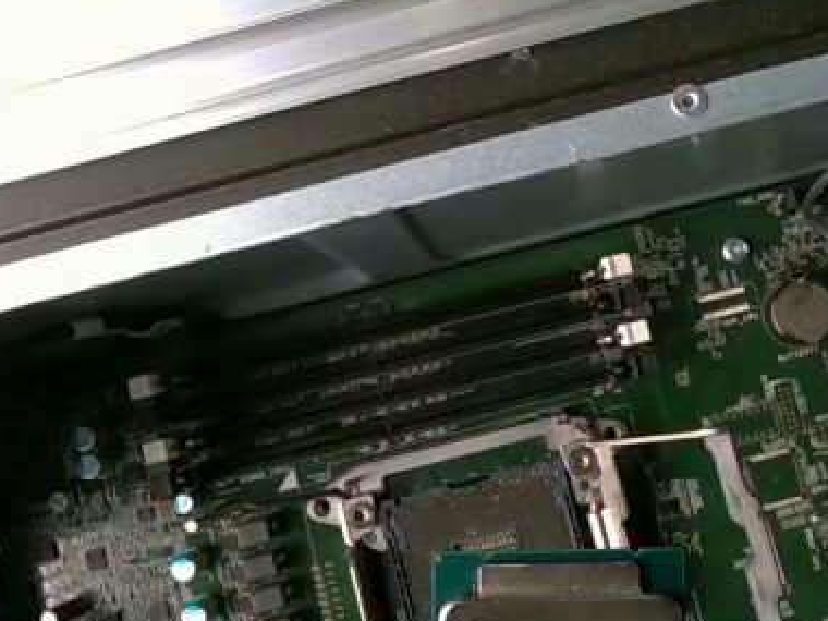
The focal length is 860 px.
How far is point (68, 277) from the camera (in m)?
0.127
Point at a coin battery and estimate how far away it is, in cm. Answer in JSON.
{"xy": [800, 306], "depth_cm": 26.6}
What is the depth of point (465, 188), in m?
0.127
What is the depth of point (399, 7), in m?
0.303
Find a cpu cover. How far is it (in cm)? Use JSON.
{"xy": [746, 530], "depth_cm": 26.6}
